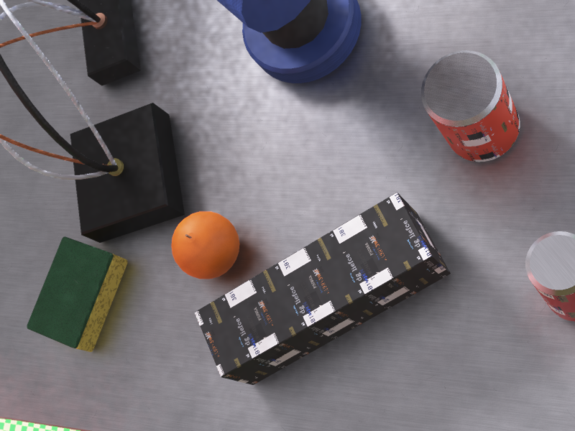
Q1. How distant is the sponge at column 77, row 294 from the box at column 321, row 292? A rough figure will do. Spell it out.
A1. Twelve inches

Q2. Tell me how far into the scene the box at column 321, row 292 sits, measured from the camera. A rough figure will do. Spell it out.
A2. Thirty-five inches

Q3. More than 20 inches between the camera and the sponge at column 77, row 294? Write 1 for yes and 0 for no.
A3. 1

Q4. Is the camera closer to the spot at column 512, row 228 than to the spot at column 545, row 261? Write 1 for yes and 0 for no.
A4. 0

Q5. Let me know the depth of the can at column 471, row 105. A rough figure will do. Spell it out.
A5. Thirty-three inches

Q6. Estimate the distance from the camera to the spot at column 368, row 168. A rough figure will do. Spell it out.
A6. Thirty-eight inches

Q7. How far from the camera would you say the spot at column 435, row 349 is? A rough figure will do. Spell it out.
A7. Thirty-five inches

